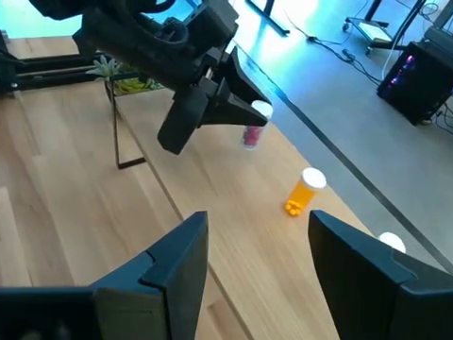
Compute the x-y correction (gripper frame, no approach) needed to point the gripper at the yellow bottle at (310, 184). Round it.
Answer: The sideways and vertical offset from the gripper's axis to the yellow bottle at (310, 184) is 3 inches right and 3 inches down.
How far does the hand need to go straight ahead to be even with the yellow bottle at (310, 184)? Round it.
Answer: To be level with the yellow bottle at (310, 184), the gripper must still advance 8 inches.
